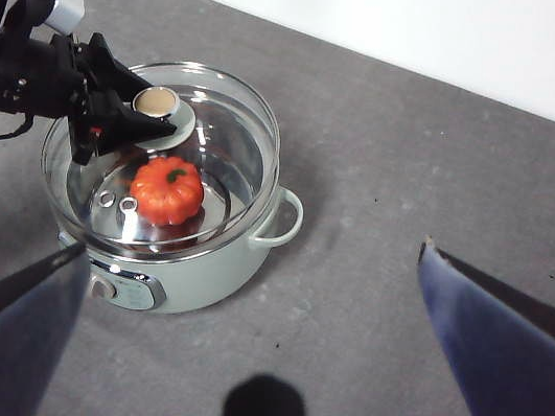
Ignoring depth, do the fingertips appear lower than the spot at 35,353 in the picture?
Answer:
No.
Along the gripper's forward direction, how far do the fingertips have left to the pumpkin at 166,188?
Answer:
0.345 metres forward.
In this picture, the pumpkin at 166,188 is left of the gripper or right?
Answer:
Confirmed: left.
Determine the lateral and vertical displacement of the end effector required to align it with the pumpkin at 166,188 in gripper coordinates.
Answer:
Move the gripper 0.095 metres left and 0.135 metres down.
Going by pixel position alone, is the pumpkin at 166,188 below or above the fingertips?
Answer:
In the 2D image, the pumpkin at 166,188 is above the fingertips.
